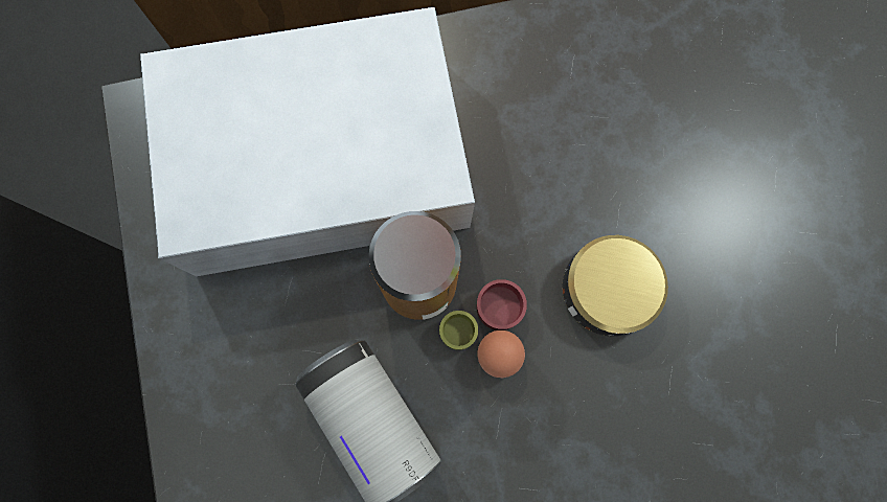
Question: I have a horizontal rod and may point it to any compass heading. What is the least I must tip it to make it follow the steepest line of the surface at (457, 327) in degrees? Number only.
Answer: 0

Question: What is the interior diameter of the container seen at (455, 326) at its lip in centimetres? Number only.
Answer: 2.7

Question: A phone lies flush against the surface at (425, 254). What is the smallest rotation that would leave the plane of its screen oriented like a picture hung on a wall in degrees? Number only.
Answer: 90

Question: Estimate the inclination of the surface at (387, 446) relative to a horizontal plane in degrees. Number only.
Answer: 12

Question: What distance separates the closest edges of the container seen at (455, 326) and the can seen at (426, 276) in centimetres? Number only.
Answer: 0.6

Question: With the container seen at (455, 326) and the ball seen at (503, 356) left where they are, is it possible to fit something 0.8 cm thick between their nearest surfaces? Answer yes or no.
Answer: No.

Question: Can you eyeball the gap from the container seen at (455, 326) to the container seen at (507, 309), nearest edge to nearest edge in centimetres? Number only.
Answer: 0.5

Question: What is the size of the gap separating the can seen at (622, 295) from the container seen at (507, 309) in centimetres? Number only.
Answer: 3.6

